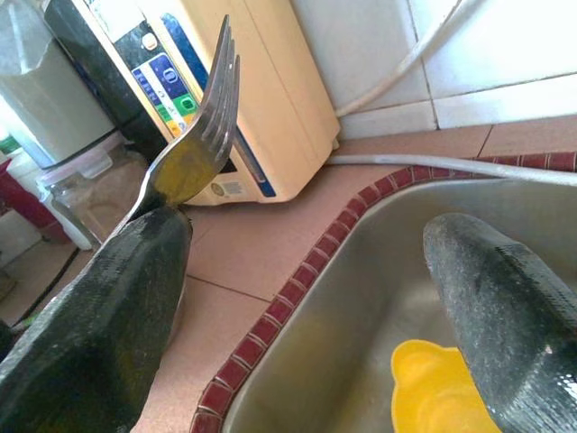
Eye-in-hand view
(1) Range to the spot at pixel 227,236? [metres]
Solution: 0.419 metres.
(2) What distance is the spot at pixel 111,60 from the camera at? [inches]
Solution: 14.9 inches.
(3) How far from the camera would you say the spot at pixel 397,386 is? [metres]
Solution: 0.309 metres.
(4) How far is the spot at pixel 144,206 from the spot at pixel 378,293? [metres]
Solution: 0.321 metres.
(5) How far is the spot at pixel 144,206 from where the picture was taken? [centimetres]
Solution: 8.8 centimetres.
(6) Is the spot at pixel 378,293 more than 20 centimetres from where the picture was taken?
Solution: Yep.
